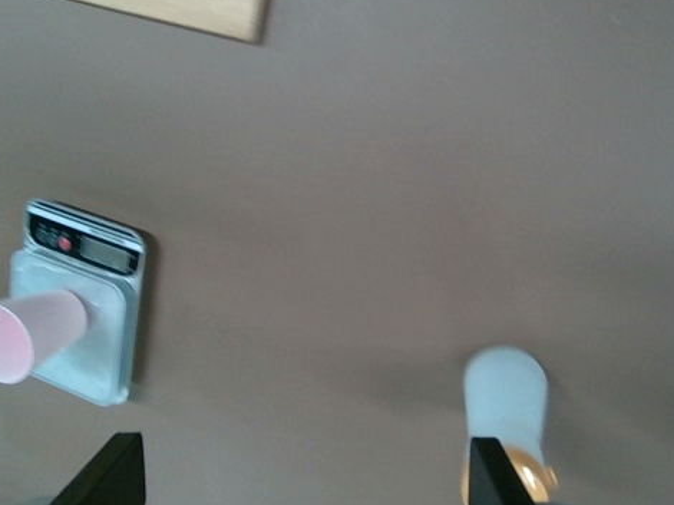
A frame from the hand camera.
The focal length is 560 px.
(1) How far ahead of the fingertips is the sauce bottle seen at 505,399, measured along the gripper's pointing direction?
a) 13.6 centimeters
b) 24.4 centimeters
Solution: b
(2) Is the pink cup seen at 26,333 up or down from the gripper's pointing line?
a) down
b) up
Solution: a
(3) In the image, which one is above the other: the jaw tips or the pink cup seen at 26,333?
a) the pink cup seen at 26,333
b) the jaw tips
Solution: a
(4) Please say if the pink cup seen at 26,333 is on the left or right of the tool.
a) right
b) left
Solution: b
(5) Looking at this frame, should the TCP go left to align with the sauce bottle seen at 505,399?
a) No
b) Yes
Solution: a
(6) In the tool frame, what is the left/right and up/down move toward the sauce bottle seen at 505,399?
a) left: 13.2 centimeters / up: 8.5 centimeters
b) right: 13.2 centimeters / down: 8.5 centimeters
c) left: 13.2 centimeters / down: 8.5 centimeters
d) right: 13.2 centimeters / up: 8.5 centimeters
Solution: b
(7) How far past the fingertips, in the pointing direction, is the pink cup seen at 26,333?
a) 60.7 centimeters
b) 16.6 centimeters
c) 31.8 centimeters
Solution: c
